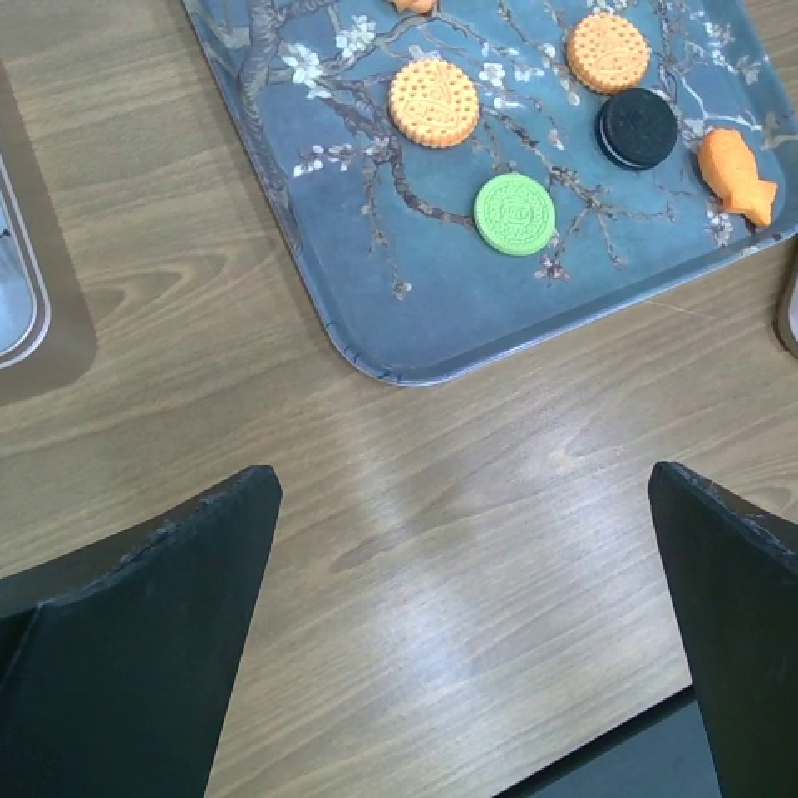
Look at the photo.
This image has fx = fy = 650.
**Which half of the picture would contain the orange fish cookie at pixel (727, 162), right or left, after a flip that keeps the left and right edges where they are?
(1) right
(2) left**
(1) right

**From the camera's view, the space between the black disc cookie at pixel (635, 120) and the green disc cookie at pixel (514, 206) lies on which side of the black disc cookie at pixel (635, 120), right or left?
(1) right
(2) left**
(2) left

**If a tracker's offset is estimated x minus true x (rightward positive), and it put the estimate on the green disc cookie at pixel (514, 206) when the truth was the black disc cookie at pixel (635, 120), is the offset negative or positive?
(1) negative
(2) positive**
(1) negative

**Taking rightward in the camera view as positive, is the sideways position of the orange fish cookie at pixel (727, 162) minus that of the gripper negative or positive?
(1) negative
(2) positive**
(2) positive

